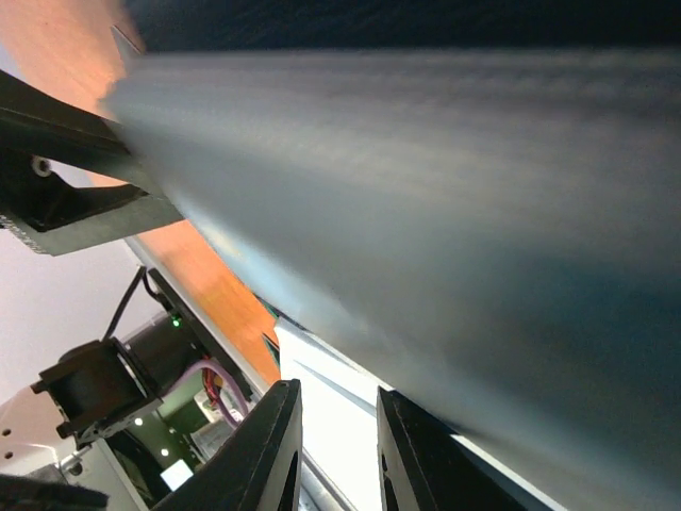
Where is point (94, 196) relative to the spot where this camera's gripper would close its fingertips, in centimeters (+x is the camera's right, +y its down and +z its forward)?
(-7.1, -5.0, 2.5)

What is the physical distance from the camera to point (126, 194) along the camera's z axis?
112 mm

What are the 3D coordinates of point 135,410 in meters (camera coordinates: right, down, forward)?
(-0.193, 0.151, 0.398)

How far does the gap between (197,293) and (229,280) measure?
15.2 cm

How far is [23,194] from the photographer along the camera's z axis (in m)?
0.116

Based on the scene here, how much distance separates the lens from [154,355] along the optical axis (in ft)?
1.391

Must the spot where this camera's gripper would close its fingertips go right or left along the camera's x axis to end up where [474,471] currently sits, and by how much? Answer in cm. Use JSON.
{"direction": "right", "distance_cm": 1.8}

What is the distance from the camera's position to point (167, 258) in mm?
363

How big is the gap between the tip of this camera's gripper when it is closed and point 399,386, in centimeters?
1.7

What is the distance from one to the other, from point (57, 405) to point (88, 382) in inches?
1.12

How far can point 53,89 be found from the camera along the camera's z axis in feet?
1.028

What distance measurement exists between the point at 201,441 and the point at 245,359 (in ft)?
1.809

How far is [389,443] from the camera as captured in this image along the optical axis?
7.7 centimetres

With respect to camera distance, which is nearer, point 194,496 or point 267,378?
point 194,496

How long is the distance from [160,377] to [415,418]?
41.3 centimetres

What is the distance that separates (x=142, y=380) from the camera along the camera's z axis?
41.4 cm

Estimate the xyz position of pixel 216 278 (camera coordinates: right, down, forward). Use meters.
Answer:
(-0.065, 0.014, 0.226)

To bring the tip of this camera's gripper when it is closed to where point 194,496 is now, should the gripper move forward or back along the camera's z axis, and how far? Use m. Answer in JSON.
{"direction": "back", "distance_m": 0.043}

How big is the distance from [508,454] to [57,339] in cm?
80.3

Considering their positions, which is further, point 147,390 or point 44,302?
point 44,302

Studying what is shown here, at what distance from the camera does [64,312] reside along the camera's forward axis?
0.682 metres

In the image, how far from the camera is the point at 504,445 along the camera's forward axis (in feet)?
0.233

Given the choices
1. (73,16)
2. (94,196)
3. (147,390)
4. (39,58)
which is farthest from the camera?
(147,390)

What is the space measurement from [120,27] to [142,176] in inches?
1.81

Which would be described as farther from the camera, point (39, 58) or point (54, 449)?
point (54, 449)

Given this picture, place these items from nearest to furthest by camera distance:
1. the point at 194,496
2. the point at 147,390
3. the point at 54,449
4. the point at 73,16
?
the point at 194,496 < the point at 73,16 < the point at 54,449 < the point at 147,390

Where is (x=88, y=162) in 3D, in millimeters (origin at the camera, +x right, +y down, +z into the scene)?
(-59, -21, 98)
